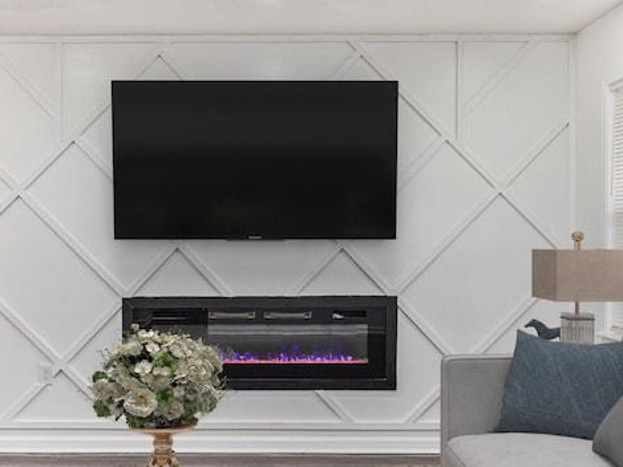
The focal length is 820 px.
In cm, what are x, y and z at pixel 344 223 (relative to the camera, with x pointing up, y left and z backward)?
(6, -20, -503)

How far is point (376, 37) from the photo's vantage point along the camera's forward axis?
5155 mm

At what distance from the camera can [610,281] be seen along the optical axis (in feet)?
12.6

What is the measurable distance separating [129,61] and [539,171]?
2654mm

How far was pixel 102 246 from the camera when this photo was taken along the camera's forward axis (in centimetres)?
508

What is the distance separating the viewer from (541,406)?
332 centimetres

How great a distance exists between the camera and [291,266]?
5.12 m

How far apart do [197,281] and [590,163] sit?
2.47m

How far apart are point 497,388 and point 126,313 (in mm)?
2435

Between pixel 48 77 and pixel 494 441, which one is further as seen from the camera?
pixel 48 77

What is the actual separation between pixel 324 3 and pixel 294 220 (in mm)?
1295

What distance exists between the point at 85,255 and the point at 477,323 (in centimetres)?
248

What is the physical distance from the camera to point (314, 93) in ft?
16.5

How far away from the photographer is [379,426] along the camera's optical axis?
5105mm

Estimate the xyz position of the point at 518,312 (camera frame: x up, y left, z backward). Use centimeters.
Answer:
(-49, -129, -518)

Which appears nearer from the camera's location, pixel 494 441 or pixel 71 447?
pixel 494 441

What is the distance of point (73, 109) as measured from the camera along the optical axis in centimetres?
510

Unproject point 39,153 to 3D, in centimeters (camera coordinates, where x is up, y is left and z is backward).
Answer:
(50, 169, -508)

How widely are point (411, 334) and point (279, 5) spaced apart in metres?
2.13

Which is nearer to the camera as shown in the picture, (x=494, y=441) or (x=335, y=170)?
(x=494, y=441)

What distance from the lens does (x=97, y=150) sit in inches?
201
